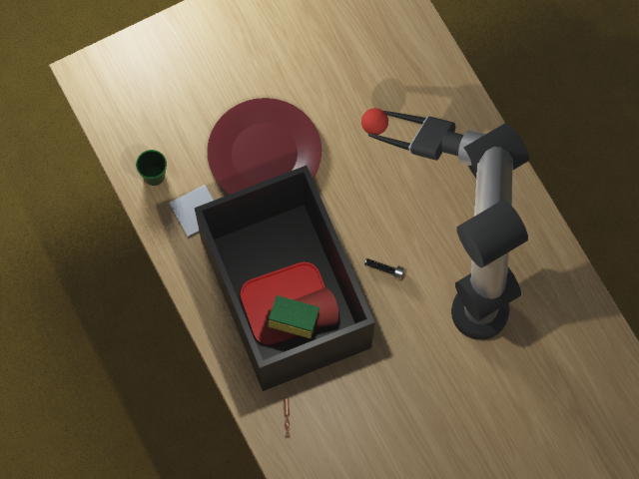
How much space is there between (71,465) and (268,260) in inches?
34.24

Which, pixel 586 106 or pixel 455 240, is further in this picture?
pixel 586 106

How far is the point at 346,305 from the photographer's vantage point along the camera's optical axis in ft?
12.18

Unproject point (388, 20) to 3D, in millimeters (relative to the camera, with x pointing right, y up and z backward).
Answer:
(164, 519, -3932)

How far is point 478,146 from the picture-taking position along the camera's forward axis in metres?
3.48

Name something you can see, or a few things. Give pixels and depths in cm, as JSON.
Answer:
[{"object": "sponge", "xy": [294, 316], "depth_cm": 354.2}, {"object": "plate", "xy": [262, 143], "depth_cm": 383.0}]

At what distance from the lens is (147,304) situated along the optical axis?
170.89 inches

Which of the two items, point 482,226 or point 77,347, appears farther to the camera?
point 77,347

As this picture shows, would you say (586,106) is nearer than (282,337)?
No

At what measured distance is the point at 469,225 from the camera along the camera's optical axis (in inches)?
127.34

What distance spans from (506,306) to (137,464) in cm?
110.9

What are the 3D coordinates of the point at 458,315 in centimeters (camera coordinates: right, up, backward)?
(30.8, -16.9, -367.2)

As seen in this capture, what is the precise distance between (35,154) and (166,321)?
0.59 metres

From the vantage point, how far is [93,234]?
173.24 inches

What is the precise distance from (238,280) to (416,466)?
0.57 m

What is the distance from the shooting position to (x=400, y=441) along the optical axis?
3621 millimetres

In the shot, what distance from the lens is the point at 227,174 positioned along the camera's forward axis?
12.462 ft

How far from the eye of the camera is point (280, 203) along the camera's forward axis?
370.7 cm
